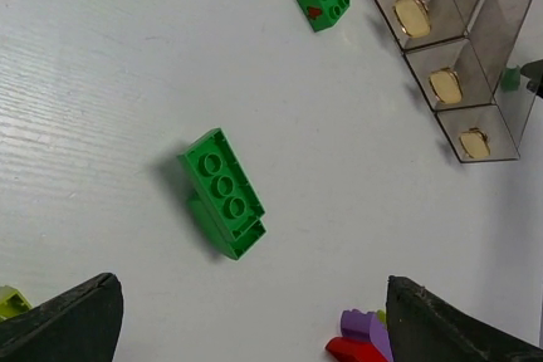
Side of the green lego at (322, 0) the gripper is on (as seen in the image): left
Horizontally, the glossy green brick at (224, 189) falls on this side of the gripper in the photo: left
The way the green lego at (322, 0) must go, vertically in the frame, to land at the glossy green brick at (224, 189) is down.
